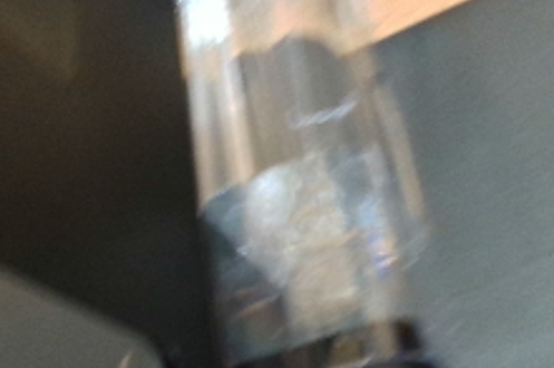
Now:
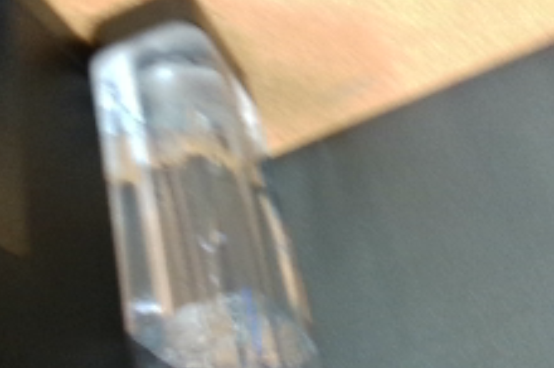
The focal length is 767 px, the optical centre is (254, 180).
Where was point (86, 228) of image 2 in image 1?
[154, 81]
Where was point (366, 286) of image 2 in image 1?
[485, 188]
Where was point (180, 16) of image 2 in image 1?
out of view
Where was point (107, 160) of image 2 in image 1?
[177, 13]
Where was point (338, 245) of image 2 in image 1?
[449, 144]
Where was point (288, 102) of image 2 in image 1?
out of view
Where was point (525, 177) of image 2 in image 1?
out of view
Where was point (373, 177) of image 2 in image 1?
[491, 64]
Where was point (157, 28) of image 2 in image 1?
out of view
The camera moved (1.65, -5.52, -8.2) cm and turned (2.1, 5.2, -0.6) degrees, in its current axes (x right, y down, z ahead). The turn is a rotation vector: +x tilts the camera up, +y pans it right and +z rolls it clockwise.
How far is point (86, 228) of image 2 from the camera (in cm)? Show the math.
Same point in image 1: (154, 81)
Lens distortion: small
Without the rotation = (154, 81) rotated by (-2.1, -5.2, 0.6) degrees = (84, 107)
Shift in y = 107 - 228 = -121 px
Pixels from centre = 107 - 180 = -73 px
Depth = (focal length * move down - pixels from centre * move ahead) / shift = (767 * (-5.52) - (-73) * (-8.2)) / (-121) = (-4233.84 - 598.6) / (-121) = -4832.44 / (-121) = 39.9 cm
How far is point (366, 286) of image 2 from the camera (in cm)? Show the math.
Same point in image 1: (485, 188)
Lens distortion: small
Without the rotation = (485, 188) rotated by (-2.1, -5.2, 0.6) degrees = (411, 218)
Shift in y = 218 - 286 = -68 px
Pixels from centre = 218 - 180 = 38 px
Depth = (focal length * move down - pixels from centre * move ahead) / shift = (767 * (-5.52) - 38 * (-8.2)) / (-68) = (-4233.84 - (-311.6)) / (-68) = -3922.24 / (-68) = 57.7 cm
